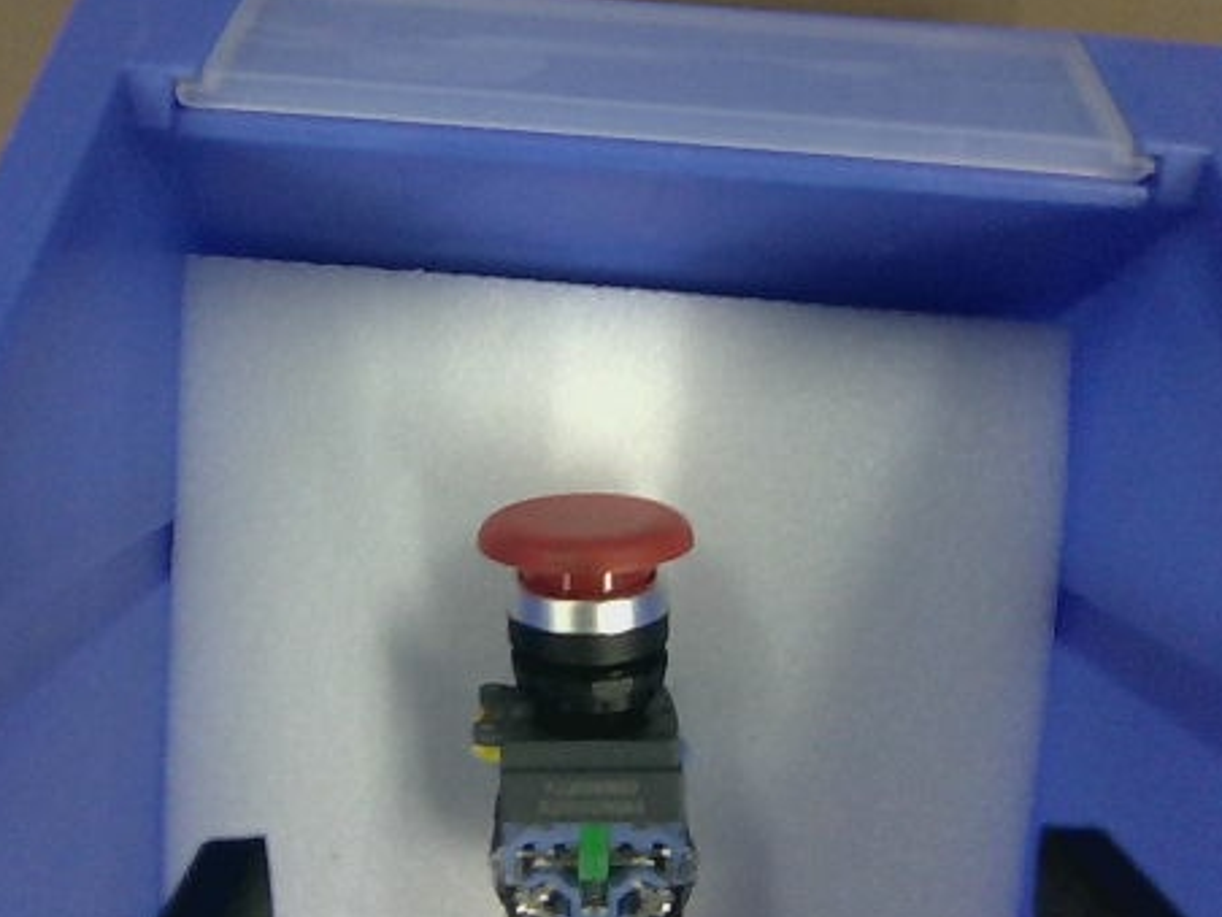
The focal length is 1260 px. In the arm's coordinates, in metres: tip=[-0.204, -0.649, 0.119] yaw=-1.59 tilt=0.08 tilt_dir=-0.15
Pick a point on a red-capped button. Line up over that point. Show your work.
Red-capped button: pixel (577, 545)
Spot straight below the gripper: (622, 740)
Error right in the image ≈ -0.007 m
Error up in the image ≈ 0.033 m
Image right, in the arm's axes = (cos(yaw), sin(yaw)) = (cos(-1.59), sin(-1.59)) = (-0.019, -1.000)
Image up, in the arm's axes = (-sin(yaw), cos(yaw)) = (1.000, -0.019)
Move = error right · image right + error up · image up = -0.007 · (-0.019, -1.000) + 0.033 · (1.000, -0.019) = (0.033, 0.006) m
Target = tip + move = (-0.204, -0.649) + (0.033, 0.006) = (-0.171, -0.643) m
Length of the move = √(0.033² + 0.006²) = 0.034 m
Lined up already (within 0.02 m)? 0.034 ≥ 0.02, so no
